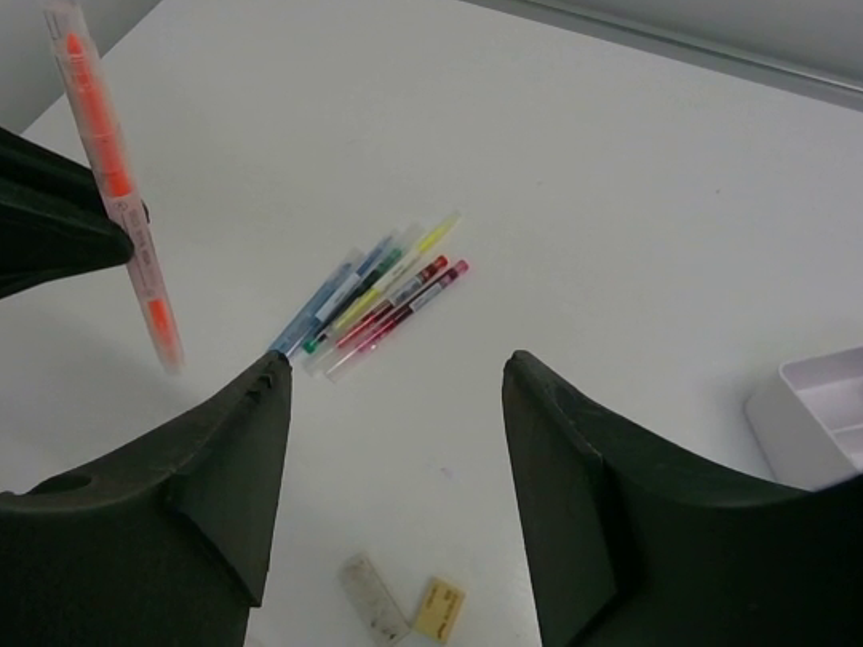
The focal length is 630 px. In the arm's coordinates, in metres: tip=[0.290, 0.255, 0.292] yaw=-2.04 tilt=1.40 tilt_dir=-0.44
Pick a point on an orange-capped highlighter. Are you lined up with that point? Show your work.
Orange-capped highlighter: pixel (74, 51)
Going straight down, the gripper lands at: (476, 550)
Gap right in the picture ≈ -0.064 m
Gap up in the picture ≈ 0.058 m
Picture right, in the arm's axes = (cos(yaw), sin(yaw)) = (cos(-2.04), sin(-2.04)) = (-0.452, -0.892)
Picture up, in the arm's axes = (-sin(yaw), cos(yaw)) = (0.892, -0.452)
Move = gap right * picture right + gap up * picture up = -0.064 * (-0.452, -0.892) + 0.058 * (0.892, -0.452) = (0.081, 0.031) m
Target = tip + move = (0.290, 0.255) + (0.081, 0.031) = (0.371, 0.286) m
Distance to move = sqrt(0.081^2 + 0.031^2) = 0.087 m
Lined up (within 0.02 m)? 0.087 >= 0.02, so no
